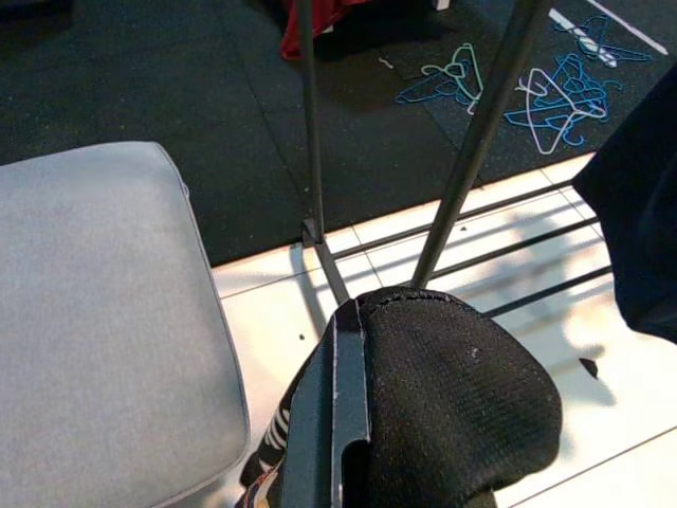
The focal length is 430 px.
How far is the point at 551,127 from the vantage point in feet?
4.123

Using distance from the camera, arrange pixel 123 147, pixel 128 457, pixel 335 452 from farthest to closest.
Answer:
pixel 123 147
pixel 128 457
pixel 335 452

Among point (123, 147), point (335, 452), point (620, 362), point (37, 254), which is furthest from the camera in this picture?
point (620, 362)

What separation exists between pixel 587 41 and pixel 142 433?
1787 mm

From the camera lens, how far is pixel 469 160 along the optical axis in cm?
33.4

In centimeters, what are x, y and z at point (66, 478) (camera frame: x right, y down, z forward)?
(-26.2, 21.4, 40.9)

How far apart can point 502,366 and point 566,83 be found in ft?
5.141

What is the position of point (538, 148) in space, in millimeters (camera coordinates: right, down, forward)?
(553, -293, 1210)

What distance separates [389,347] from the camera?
0.293ft

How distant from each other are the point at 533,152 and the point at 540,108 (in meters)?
0.201

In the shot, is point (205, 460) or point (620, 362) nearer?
point (205, 460)

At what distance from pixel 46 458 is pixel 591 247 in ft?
3.632

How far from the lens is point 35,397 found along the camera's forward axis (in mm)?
448

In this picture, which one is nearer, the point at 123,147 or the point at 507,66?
the point at 507,66

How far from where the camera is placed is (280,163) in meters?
1.163

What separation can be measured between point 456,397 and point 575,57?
1733 mm

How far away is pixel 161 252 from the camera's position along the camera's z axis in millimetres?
563

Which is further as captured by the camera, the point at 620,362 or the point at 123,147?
the point at 620,362

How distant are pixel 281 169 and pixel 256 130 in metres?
0.177

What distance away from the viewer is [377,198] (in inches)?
43.31

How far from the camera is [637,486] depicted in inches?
29.51

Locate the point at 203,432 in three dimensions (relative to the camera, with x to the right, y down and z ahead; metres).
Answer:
(-0.142, 0.185, 0.443)

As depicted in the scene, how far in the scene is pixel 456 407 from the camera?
0.258ft
